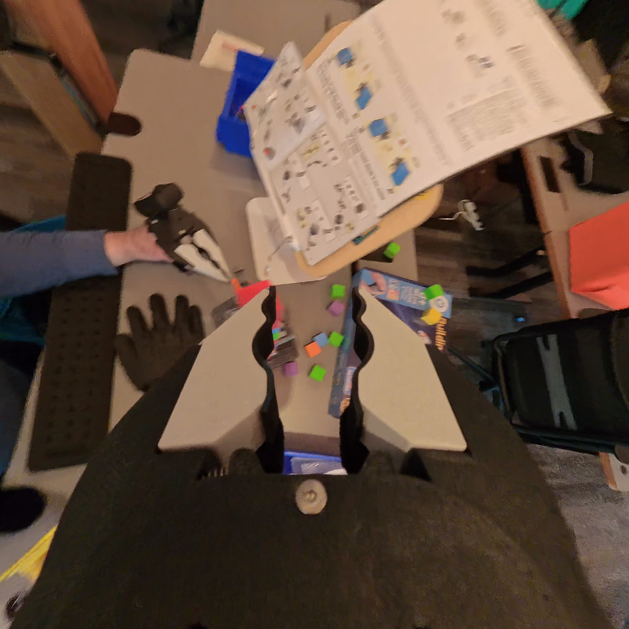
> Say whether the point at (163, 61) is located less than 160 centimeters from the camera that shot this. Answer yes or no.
Yes
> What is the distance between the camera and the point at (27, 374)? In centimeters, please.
47.4 centimeters
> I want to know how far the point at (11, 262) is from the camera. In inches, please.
16.4 inches
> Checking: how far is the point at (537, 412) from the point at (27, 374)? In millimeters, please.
1759 millimeters
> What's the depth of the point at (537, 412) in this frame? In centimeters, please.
122.7 centimeters
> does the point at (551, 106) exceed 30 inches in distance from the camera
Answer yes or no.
No
